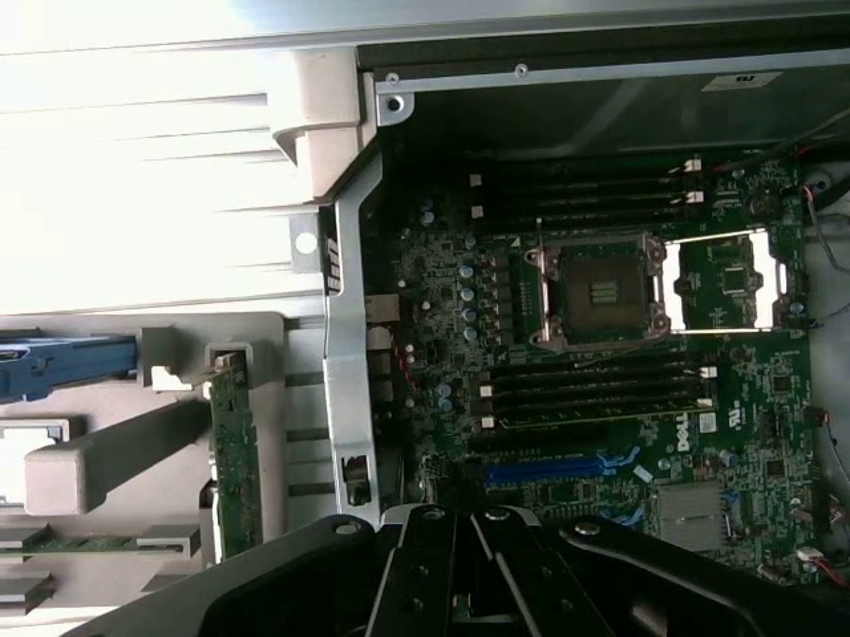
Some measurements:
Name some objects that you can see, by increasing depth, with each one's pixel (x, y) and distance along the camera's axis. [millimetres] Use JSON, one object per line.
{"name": "blue plastic part", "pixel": [29, 368], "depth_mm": 233}
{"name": "blue plastic part", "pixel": [638, 515], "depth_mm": 349}
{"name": "green motherboard", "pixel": [623, 340], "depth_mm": 351}
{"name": "blue plastic part", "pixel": [577, 467], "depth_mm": 352}

